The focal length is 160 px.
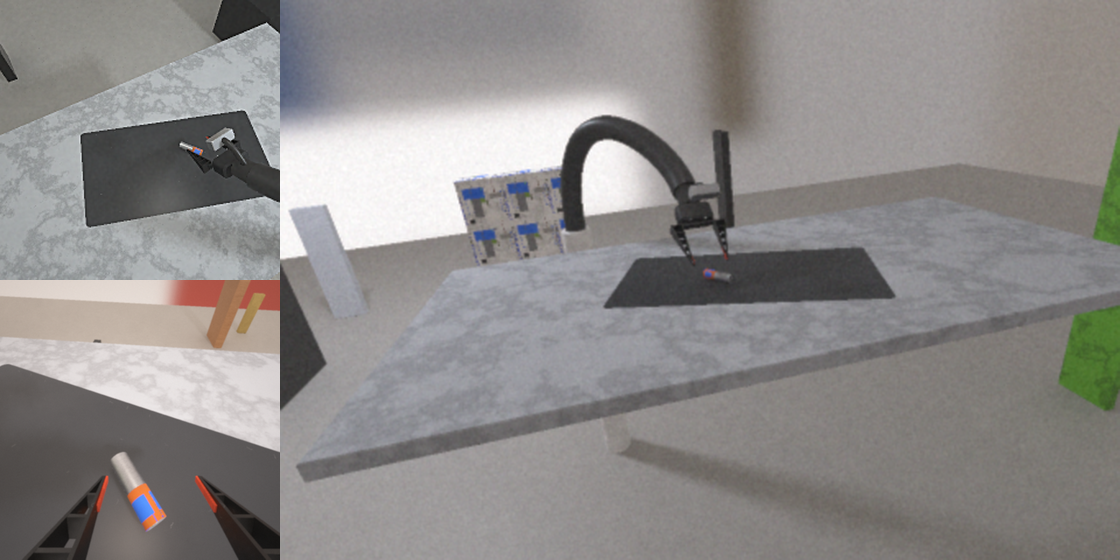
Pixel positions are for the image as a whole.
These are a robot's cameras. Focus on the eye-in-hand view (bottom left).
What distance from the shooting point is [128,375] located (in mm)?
297

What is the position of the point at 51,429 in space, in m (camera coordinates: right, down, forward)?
(-0.116, 0.012, 0.206)

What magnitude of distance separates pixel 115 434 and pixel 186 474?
9.7cm

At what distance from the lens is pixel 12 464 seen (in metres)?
0.17

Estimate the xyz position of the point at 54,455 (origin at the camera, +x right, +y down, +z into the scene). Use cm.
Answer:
(-9.8, 4.1, 18.2)

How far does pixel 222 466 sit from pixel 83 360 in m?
0.31

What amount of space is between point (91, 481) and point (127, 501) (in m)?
0.04

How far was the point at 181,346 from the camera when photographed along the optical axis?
229.7 centimetres

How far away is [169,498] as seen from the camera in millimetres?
158

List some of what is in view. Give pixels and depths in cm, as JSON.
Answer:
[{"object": "battery", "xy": [137, 491], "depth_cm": 14.1}]

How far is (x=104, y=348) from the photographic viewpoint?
367 mm

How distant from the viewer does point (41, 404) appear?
0.771ft

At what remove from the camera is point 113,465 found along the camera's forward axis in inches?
6.30

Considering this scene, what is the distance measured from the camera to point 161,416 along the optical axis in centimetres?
23.1
